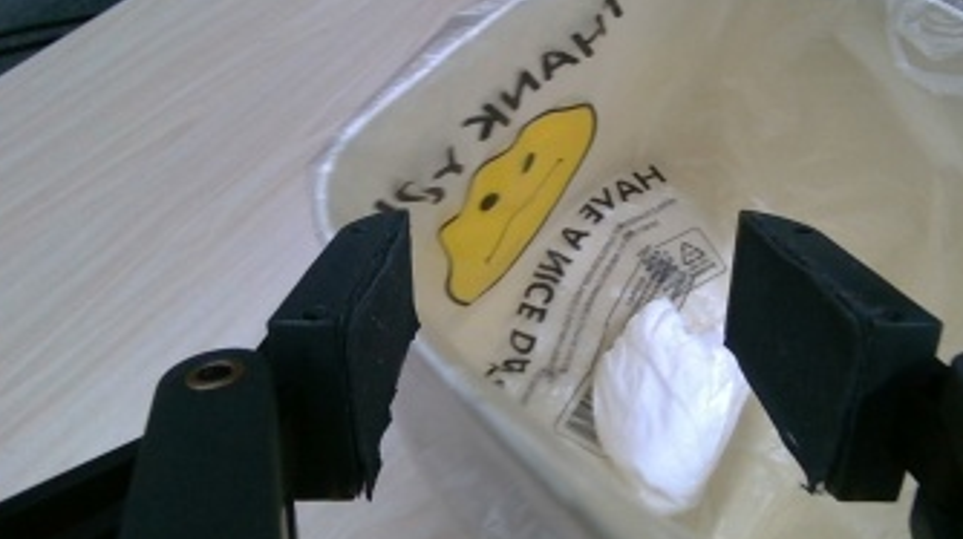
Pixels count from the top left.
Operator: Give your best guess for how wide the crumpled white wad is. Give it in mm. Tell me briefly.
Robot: Looks like 57 millimeters.
